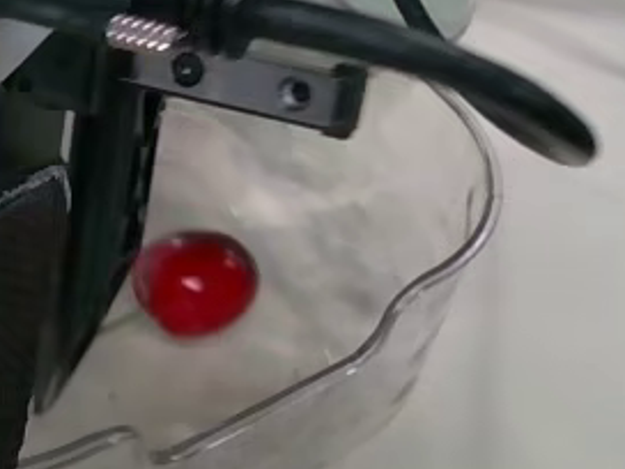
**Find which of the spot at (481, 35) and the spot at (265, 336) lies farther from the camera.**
spot at (481, 35)

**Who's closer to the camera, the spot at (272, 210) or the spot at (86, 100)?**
spot at (86, 100)

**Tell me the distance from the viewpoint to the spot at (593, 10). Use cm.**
40.3

